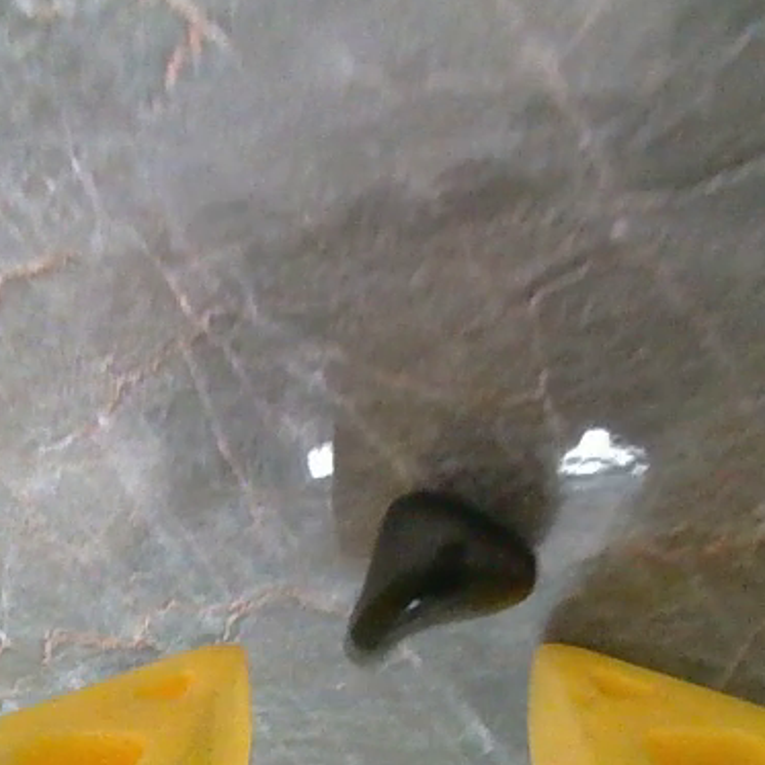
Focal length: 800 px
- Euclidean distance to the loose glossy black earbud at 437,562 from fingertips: 2.0 centimeters.
